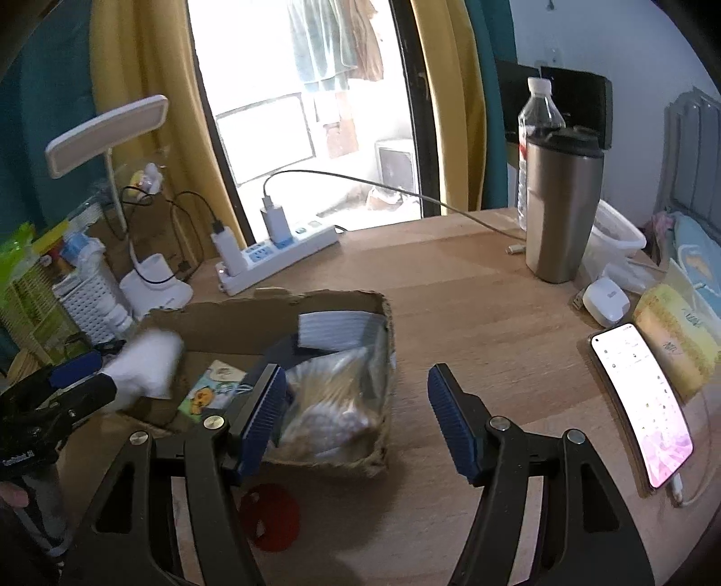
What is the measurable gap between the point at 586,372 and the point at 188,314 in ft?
1.23

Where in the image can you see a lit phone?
(640, 397)

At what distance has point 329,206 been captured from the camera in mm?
2089

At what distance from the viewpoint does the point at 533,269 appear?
0.904ft

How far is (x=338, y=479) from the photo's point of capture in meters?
0.16

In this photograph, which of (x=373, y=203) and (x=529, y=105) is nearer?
(x=529, y=105)

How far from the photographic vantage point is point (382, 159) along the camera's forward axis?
1626 millimetres

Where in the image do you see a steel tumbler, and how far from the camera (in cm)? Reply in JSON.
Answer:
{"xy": [561, 207], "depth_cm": 20.5}

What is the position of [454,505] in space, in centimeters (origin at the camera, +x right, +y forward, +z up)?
(6.3, 13.2, -13.5)

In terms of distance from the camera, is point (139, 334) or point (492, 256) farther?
point (492, 256)

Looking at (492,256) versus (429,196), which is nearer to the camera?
(492,256)

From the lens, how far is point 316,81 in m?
1.24

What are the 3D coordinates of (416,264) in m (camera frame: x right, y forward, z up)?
(0.075, 0.339, 0.038)

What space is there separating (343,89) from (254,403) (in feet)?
5.48

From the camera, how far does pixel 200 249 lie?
1.466ft

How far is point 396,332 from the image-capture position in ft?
0.85

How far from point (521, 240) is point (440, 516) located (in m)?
0.34

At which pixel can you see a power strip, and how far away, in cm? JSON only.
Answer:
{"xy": [280, 252], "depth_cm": 37.9}

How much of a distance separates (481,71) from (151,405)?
1142 millimetres

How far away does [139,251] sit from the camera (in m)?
0.36
